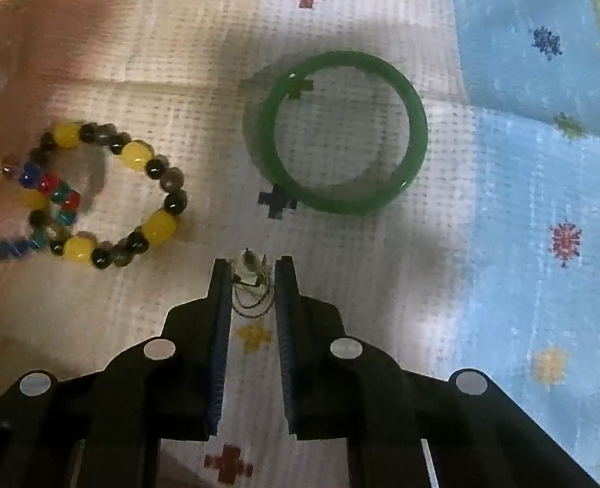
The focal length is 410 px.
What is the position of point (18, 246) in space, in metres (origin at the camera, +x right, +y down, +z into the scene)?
(-0.133, 0.007, 0.159)

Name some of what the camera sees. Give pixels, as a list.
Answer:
- multicolour bead bracelet [43,199]

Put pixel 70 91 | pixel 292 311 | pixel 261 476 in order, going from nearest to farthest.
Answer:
pixel 292 311, pixel 261 476, pixel 70 91

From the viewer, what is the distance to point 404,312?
0.16 metres

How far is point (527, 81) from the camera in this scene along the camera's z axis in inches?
7.01

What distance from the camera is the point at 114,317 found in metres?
0.16

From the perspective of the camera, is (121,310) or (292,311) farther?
(121,310)

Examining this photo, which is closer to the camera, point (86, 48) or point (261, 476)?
point (261, 476)

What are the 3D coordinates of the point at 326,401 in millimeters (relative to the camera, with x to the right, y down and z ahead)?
(6, 31, 76)

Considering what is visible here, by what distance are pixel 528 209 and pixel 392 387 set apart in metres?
0.13

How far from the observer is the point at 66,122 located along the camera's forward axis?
17.2 cm

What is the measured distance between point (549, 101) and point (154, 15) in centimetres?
22.0

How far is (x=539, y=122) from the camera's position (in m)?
0.17

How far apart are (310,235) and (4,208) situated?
0.492ft

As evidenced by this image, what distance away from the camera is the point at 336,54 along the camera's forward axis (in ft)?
0.57

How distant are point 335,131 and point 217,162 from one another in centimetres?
5.3

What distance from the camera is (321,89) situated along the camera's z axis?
0.17 metres

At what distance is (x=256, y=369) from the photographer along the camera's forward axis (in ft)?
0.51
